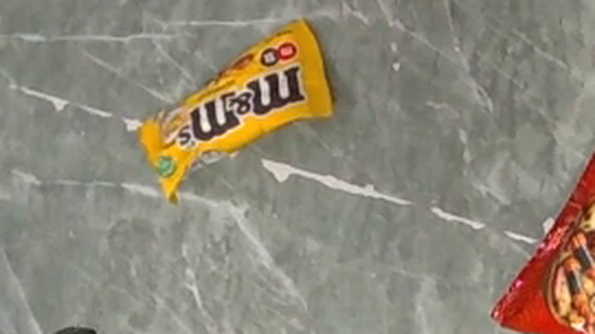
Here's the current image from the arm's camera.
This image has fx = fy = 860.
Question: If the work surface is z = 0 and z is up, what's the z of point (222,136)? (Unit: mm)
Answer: 29 mm.

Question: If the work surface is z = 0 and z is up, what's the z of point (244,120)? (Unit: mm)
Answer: 29 mm.

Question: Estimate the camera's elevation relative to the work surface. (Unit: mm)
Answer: 413 mm.

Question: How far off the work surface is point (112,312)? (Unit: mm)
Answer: 0 mm.

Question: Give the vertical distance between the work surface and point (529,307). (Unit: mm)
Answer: 24 mm.

